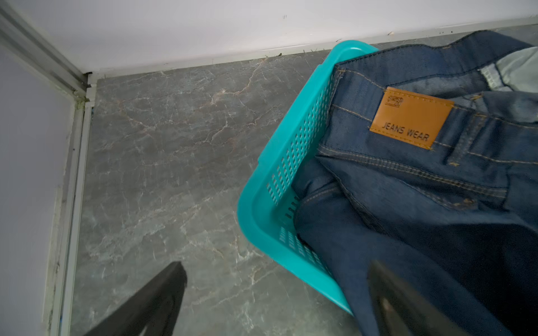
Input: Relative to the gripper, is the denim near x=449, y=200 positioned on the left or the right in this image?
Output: right
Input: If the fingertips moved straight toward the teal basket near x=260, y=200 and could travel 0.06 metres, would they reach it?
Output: no
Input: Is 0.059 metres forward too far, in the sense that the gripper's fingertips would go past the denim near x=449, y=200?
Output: no
